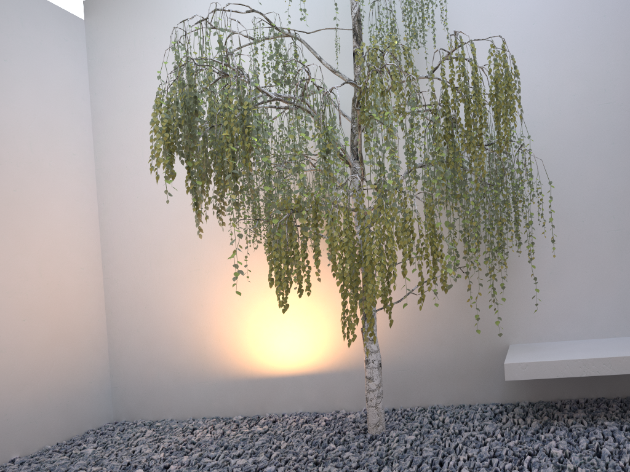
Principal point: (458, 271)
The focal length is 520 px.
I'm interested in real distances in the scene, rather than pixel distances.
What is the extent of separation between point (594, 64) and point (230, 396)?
360 cm

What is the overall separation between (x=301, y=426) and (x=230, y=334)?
3.20 ft

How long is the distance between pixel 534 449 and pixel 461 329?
1.19 metres

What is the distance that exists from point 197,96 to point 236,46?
1992 mm

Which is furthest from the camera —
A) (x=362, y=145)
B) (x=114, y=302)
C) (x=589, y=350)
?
(x=114, y=302)

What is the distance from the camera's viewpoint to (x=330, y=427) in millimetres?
3469

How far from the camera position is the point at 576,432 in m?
2.93

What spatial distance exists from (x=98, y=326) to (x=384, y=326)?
7.55 ft

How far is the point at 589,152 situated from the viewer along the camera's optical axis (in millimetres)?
3584

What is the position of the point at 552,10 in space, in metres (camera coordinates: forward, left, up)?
(3.61, -0.60, 1.82)

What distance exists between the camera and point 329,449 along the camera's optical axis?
9.86 feet

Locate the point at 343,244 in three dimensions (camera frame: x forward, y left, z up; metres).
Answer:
(2.18, 0.49, 0.11)

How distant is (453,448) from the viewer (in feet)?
9.40

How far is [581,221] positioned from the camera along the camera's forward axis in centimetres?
360

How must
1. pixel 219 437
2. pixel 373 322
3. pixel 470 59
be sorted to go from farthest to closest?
1. pixel 219 437
2. pixel 470 59
3. pixel 373 322

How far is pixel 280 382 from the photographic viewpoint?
393 cm

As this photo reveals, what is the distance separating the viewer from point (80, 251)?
13.0ft

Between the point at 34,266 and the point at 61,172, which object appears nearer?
the point at 34,266

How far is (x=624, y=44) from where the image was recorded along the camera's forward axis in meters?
3.54

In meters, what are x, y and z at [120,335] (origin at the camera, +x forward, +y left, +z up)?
(4.13, 2.71, -0.51)

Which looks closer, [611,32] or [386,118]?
[386,118]

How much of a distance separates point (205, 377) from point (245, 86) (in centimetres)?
258
